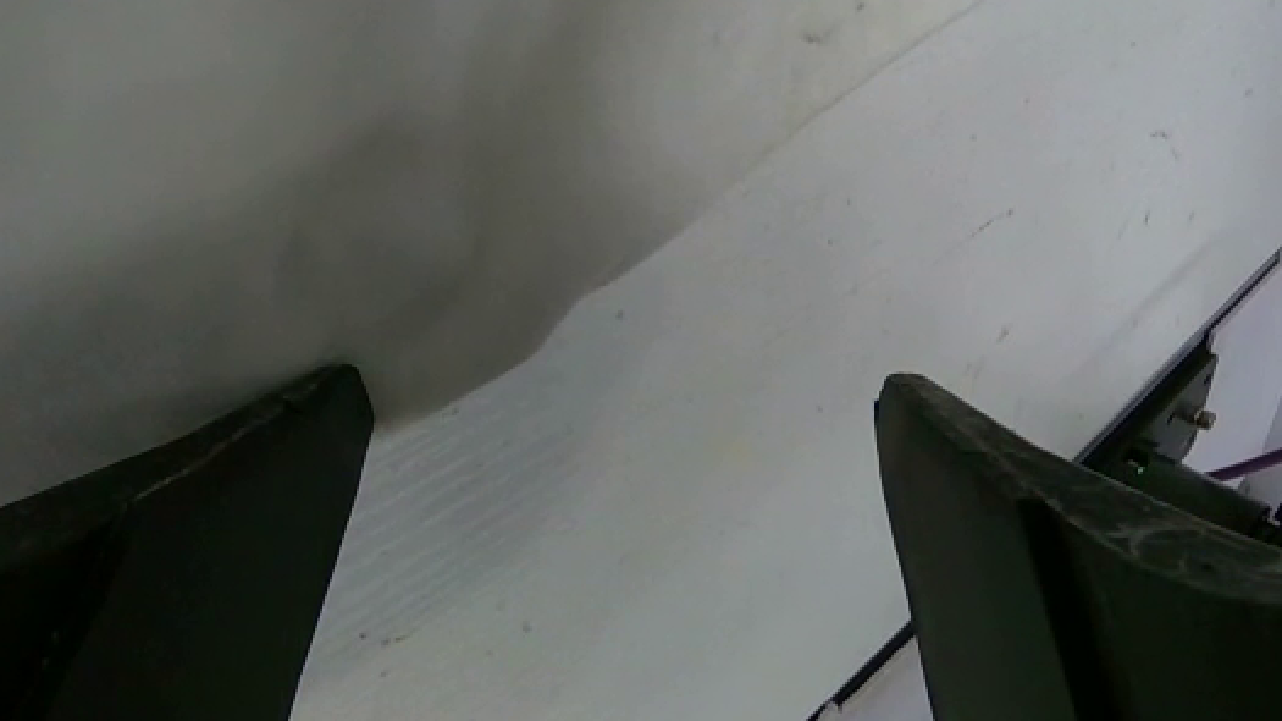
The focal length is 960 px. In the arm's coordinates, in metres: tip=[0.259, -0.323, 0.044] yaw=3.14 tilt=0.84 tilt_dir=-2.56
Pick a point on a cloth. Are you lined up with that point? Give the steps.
Cloth: pixel (330, 25)
Going straight down, the gripper lands at: (505, 327)
Gap right in the picture ≈ -0.025 m
Gap up in the picture ≈ 0.056 m
Picture right, in the arm's axes = (cos(yaw), sin(yaw)) = (cos(3.14), sin(3.14)) = (-1.000, 0.002)
Picture up, in the arm's axes = (-sin(yaw), cos(yaw)) = (-0.002, -1.000)
Move = gap right × picture right + gap up × picture up = -0.025 × (-1.000, 0.002) + 0.056 × (-0.002, -1.000) = (0.025, -0.056) m
New position = tip + move = (0.259, -0.323) + (0.025, -0.056) = (0.284, -0.379) m
Distance to move = √(0.025² + (-0.056)²) = 0.061 m
Lined up (within 0.02 m)? 0.061 ≥ 0.02, so no
